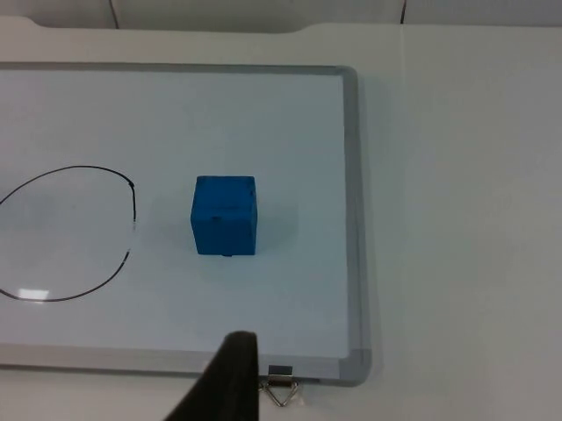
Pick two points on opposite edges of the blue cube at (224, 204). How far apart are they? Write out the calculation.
Actual size: about 6.8 cm
Edge pixels: (223, 255), (225, 176)
Size in pixels = sqrt((225 - 223)^2 + (255 - 176)^2) = 79 px
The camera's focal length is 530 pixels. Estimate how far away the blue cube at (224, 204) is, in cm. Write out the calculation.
Depth = focal length * actual size / size in pixels = 530 * 6.8 / 79 = 45.6 cm
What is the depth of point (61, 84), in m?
0.635
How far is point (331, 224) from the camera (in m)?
0.484
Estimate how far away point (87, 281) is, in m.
0.453
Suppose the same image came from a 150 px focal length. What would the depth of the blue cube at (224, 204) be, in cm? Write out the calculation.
Depth = focal length * actual size / size in pixels = 150 * 6.8 / 79 = 12.9 cm
